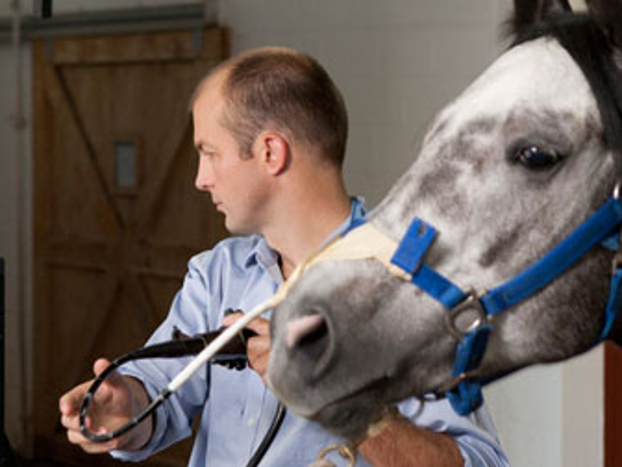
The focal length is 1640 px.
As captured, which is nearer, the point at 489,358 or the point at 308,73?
the point at 489,358

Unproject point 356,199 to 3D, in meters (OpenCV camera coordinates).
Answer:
(0.06, -0.04, 2.08)

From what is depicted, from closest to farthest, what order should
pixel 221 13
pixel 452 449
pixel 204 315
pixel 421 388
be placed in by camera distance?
pixel 421 388, pixel 452 449, pixel 204 315, pixel 221 13

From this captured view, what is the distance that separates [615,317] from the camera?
1347 mm

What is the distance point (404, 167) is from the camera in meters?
6.24

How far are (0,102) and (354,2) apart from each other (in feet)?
9.27

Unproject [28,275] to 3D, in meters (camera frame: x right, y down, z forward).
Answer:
(-1.49, 0.22, 8.63)

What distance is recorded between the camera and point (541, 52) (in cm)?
135

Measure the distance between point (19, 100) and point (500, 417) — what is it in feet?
11.9

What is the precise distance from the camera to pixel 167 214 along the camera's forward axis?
7627 mm

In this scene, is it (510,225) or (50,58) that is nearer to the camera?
(510,225)

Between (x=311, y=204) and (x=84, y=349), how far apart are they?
6338 mm

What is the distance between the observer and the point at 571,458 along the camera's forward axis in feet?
19.0

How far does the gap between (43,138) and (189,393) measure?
642cm

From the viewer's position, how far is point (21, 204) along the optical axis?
8.60 m

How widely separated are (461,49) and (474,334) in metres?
4.81

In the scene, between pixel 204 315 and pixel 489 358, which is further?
pixel 204 315

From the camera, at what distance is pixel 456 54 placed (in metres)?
6.06

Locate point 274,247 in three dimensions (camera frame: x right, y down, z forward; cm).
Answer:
(-4, 2, 201)

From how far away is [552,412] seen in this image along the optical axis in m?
5.79

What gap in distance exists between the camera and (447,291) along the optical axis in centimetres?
129

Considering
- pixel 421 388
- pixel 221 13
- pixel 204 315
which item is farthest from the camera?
pixel 221 13

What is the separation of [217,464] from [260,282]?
230 millimetres
